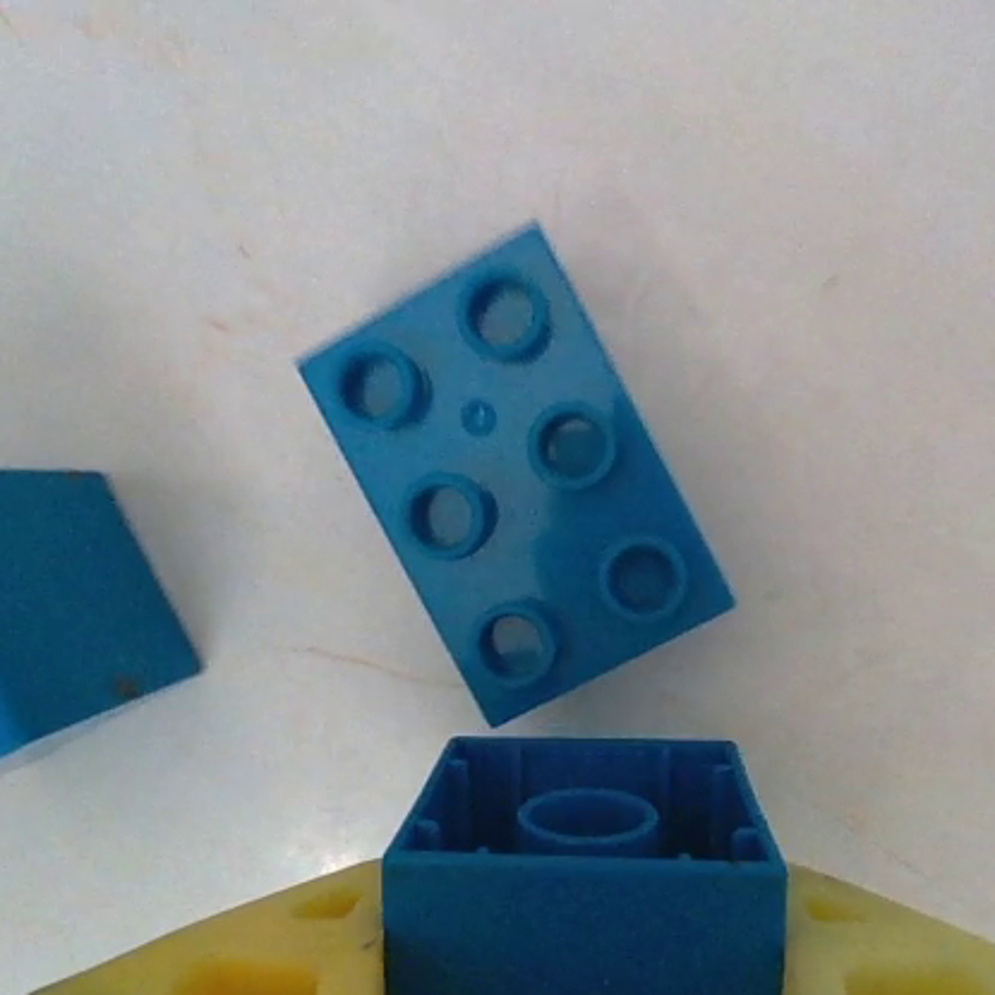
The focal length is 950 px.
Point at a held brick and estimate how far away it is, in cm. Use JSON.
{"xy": [583, 960], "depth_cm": 7.2}
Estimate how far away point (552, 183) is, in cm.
11.9
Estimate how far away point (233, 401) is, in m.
0.126
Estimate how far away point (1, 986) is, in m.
0.139
